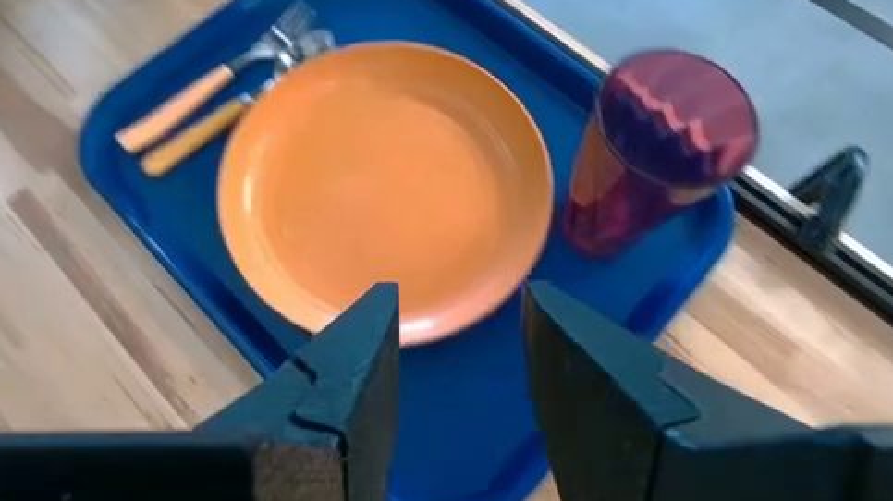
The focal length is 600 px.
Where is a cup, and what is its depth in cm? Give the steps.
Position in the image: (668, 145)
Opposite edges: (570, 188), (736, 84)
Apparent size = √((736 - 570)² + (188 - 84)²) = 196 px
True size ≈ 11.6 cm
Depth = focal length · true size / apparent size = 600 · 11.6 / 196 = 35.5 cm
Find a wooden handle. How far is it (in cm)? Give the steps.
Position in the image: (163, 119)
Opposite edges: (122, 147), (231, 74)
Apparent size = √((231 - 122)² + (147 - 74)²) = 131 px
True size ≈ 10.9 cm
Depth = focal length · true size / apparent size = 600 · 10.9 / 131 = 49.9 cm
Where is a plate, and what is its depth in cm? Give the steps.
Position in the image: (385, 172)
Opposite edges: (220, 167), (550, 214)
Apparent size = √((550 - 220)² + (214 - 167)²) = 333 px
True size ≈ 25.0 cm
Depth = focal length · true size / apparent size = 600 · 25.0 / 333 = 45.0 cm
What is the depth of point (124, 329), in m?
0.45
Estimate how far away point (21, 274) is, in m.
0.46
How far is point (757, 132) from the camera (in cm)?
33.0
